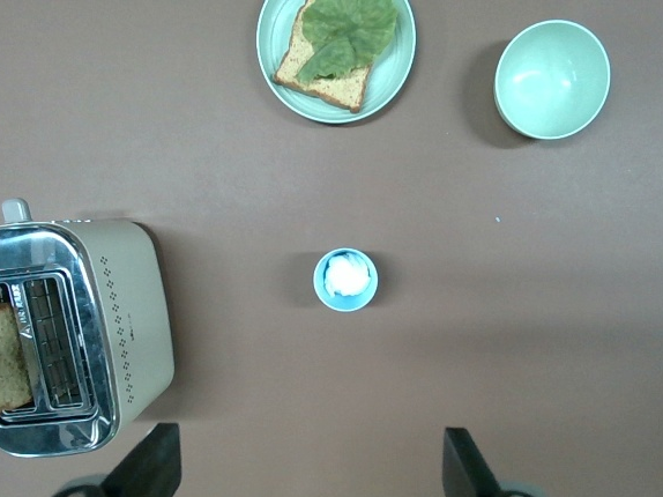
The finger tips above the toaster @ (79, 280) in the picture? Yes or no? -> No
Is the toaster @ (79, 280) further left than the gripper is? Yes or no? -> Yes
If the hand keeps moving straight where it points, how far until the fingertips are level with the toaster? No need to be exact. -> 0.29 m
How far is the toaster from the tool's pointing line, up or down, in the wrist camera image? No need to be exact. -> Up by 0.04 m
